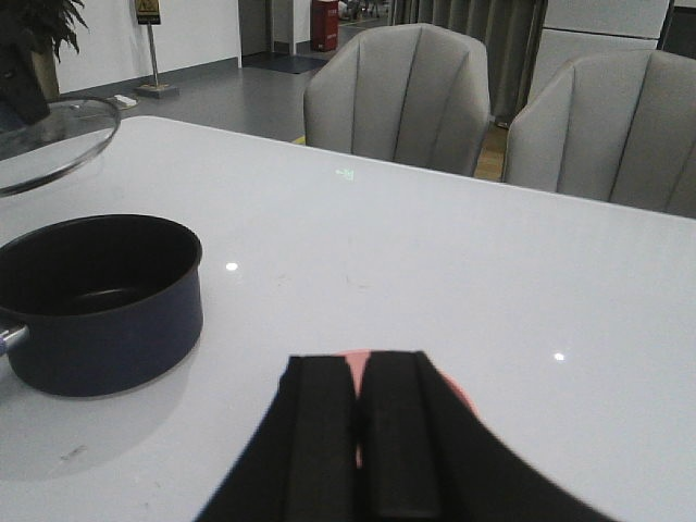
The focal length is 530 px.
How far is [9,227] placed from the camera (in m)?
0.668

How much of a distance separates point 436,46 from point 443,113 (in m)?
0.158

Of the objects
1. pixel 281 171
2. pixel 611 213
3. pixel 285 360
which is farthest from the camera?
pixel 281 171

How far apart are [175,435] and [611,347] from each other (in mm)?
385

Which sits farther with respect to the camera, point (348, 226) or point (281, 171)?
point (281, 171)

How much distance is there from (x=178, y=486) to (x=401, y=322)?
0.246m

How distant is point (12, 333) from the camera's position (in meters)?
0.369

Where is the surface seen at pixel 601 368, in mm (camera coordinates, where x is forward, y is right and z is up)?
(470, 218, -103)

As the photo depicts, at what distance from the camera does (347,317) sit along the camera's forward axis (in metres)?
0.523

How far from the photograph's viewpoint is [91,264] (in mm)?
512

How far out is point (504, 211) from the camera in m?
0.745

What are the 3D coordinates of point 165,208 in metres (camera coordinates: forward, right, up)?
(0.728, -0.254, 0.057)

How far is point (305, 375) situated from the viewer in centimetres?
9.7

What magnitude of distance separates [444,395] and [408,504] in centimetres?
2.3

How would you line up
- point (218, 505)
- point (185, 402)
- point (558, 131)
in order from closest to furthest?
point (218, 505), point (185, 402), point (558, 131)

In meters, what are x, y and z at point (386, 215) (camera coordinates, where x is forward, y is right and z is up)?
(0.726, 0.046, 0.046)

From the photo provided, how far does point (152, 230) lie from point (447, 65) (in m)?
0.903

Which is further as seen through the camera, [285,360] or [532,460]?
[285,360]

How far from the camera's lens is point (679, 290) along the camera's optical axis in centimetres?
58.3

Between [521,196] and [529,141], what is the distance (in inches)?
13.67

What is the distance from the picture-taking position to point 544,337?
50.4cm

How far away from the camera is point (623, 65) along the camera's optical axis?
3.528 feet
